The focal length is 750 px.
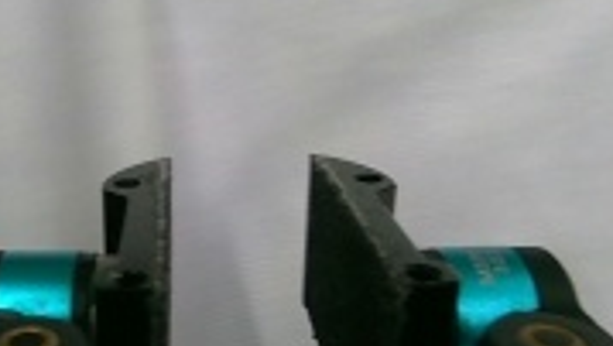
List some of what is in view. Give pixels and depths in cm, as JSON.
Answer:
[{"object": "towel", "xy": [498, 5], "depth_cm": 19.1}]

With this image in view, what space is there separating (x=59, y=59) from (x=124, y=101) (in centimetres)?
2.1

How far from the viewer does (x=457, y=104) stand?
172mm

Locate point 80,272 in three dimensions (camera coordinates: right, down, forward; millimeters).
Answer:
(-25, 11, 78)

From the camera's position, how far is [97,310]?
0.07 m

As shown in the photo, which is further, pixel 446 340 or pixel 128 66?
pixel 128 66

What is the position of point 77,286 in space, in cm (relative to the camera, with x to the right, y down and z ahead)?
(-2.4, 1.2, 7.6)

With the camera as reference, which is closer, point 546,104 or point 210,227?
point 210,227

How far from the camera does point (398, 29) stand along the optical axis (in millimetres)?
184

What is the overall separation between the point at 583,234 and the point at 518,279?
78mm

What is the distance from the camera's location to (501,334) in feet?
0.24

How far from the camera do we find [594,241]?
15.5 cm

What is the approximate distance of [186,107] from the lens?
0.544ft

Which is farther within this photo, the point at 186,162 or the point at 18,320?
the point at 186,162

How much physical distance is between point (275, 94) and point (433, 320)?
3.93 inches

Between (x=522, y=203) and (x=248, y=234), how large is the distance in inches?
2.17

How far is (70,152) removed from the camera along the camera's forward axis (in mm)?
156

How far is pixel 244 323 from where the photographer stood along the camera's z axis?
13.8 centimetres
